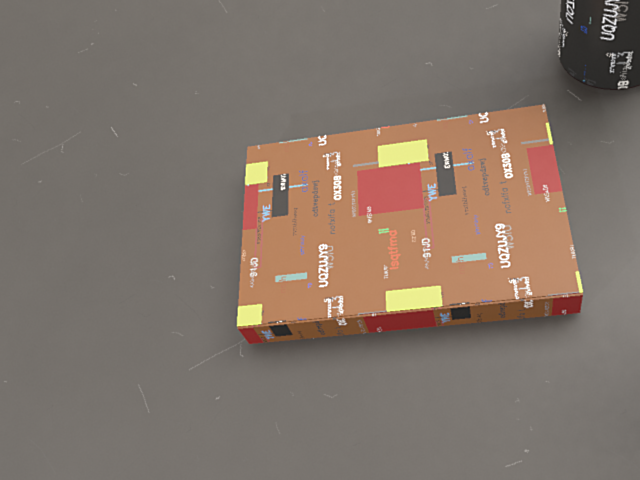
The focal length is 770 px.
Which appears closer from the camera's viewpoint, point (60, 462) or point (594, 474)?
point (594, 474)

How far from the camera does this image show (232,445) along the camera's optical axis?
400mm

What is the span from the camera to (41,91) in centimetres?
57.4

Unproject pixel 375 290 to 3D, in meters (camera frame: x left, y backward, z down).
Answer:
(-0.029, -0.403, 0.027)

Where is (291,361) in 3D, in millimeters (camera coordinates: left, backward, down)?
(15, -417, 66)

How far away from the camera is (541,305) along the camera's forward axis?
388 mm

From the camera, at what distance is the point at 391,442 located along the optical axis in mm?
383

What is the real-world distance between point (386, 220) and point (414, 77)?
12.5 cm

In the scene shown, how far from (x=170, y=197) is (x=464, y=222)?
0.193 m

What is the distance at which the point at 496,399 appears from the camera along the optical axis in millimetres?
382

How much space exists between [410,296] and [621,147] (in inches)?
6.17

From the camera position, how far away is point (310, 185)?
1.467 feet

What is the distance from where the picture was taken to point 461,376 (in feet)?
1.287

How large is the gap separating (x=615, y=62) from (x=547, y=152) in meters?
0.070

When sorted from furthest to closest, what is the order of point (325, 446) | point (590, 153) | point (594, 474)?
1. point (590, 153)
2. point (325, 446)
3. point (594, 474)

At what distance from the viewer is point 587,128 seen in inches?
17.79

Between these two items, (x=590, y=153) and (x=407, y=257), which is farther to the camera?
(x=590, y=153)
